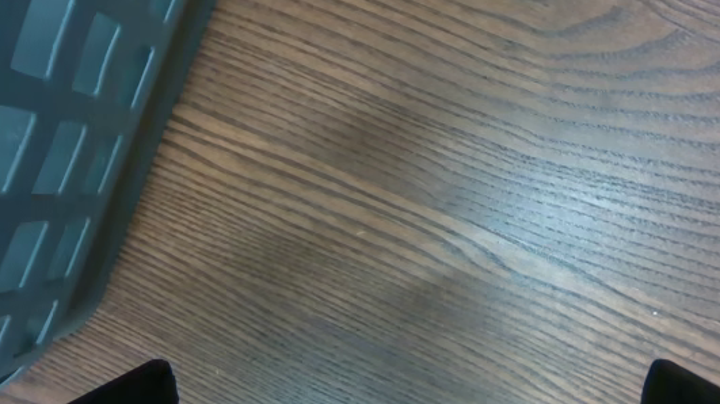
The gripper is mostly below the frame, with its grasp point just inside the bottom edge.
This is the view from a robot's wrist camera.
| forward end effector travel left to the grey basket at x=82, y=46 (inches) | 3.0 |
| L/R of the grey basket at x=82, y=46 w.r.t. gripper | left |
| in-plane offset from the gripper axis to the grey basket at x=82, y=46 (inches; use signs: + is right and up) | (-4.0, 2.5) |
